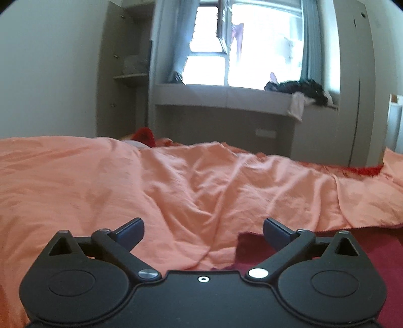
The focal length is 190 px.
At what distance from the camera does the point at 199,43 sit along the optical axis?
6.604ft

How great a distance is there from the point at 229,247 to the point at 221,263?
0.128 feet

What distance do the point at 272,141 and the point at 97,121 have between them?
6.436 feet

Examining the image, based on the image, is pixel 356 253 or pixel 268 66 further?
pixel 268 66

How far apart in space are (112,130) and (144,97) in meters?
0.630

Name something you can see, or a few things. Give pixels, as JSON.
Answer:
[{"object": "dark red flat cloth", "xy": [372, 250]}]

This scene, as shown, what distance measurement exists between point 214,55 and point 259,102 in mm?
1036

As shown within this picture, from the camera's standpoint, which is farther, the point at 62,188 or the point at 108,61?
the point at 108,61

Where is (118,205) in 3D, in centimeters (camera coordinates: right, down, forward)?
(-15.8, 5.5, 31.7)

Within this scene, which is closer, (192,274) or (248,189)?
(192,274)

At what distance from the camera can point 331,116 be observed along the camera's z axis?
1.482m

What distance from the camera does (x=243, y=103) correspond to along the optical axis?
1592mm

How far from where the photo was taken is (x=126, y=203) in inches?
13.07

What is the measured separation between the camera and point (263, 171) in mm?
558

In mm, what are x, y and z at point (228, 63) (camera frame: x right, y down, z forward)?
(290, -1395, 2051)

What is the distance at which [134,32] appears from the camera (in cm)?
170.4

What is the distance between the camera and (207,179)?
51.2cm

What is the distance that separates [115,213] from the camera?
0.291m
